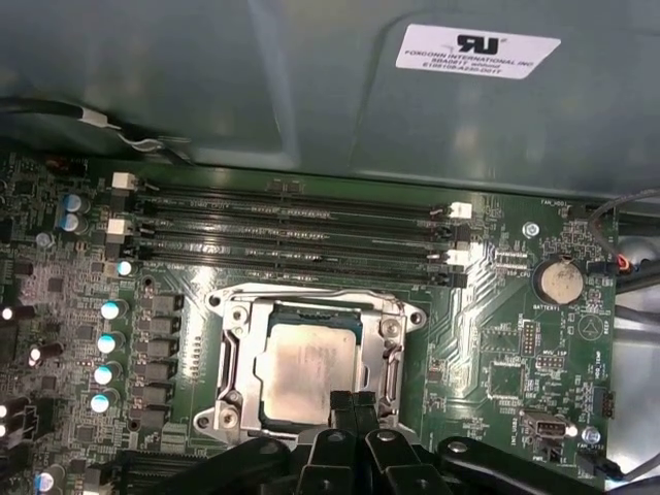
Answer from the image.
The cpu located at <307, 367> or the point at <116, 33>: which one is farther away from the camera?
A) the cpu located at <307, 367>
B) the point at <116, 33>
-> A) the cpu located at <307, 367>
